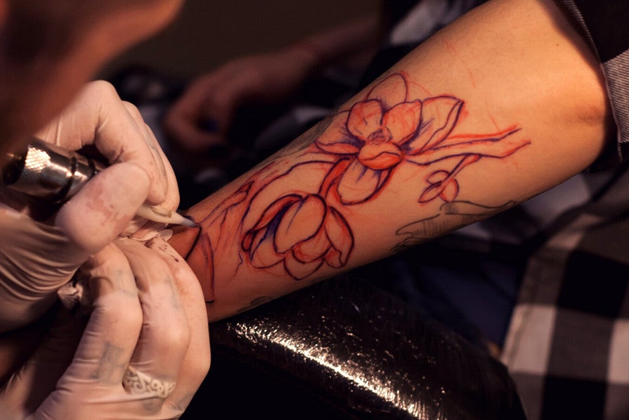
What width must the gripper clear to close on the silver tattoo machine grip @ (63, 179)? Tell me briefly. Approximately 0.027 m.
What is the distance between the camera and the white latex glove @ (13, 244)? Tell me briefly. The depth is 0.480 m.
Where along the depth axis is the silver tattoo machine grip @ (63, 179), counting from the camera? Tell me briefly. That's 0.482 m.
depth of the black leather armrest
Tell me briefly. About 0.498 m.
